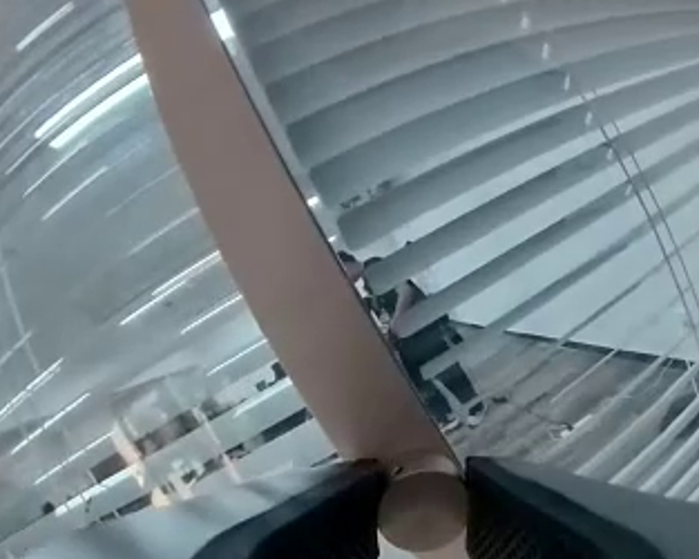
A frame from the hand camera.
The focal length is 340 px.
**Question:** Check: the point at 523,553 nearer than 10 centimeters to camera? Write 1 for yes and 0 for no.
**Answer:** 1

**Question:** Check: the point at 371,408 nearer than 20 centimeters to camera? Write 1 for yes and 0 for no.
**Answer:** 1

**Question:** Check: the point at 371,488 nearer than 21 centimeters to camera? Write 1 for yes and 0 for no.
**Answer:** 1

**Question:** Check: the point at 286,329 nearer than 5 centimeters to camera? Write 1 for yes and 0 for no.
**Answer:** 0

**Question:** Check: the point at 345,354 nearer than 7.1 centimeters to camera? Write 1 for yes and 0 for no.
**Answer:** 0

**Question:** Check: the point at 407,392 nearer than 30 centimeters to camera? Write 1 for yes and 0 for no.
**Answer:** 1

